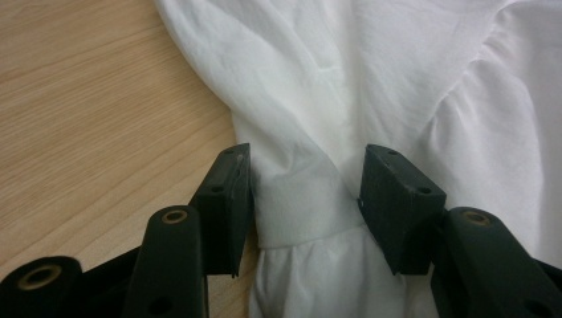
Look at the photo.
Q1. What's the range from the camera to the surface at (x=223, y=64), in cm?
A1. 14.1

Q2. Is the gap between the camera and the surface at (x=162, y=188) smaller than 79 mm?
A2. No.

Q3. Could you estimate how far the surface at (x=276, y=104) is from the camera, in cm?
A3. 12.5

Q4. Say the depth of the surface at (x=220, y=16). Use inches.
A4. 6.3

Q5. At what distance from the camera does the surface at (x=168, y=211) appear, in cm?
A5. 7.0

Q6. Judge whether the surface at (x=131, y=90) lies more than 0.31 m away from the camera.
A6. No.

